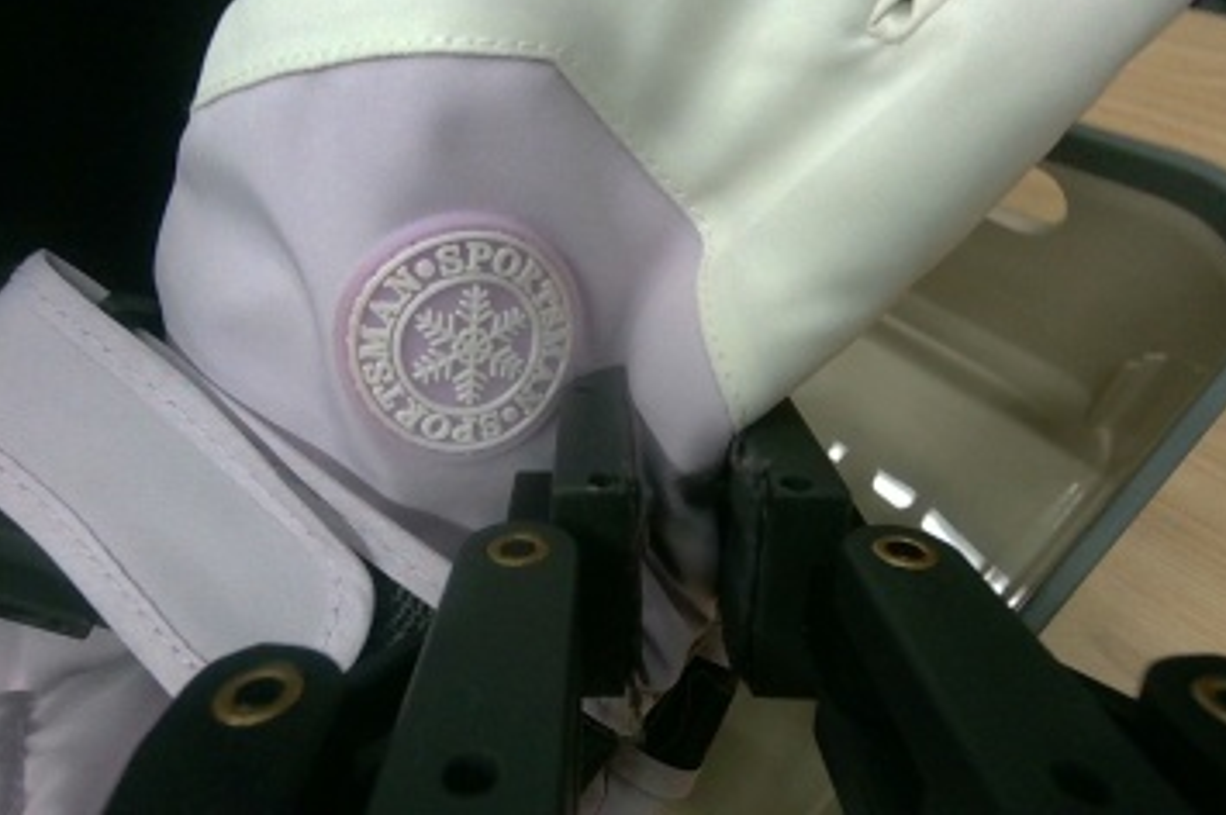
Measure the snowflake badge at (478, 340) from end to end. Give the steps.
Physical size ≈ 2.6 cm
Edges: (343, 340), (571, 340)
Size in the image = 571 − 343 = 228 px
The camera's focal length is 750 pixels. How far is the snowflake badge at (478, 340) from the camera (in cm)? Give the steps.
Distance from the camera = focal length × physical size / size in the image = 750 × 2.6 / 228 = 8.6 cm
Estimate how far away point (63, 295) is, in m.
0.09
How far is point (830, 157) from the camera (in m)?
0.08
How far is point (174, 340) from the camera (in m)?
0.09
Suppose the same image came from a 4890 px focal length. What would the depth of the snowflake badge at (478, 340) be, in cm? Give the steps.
Distance from the camera = focal length × physical size / size in the image = 4890 × 2.6 / 228 = 55.8 cm
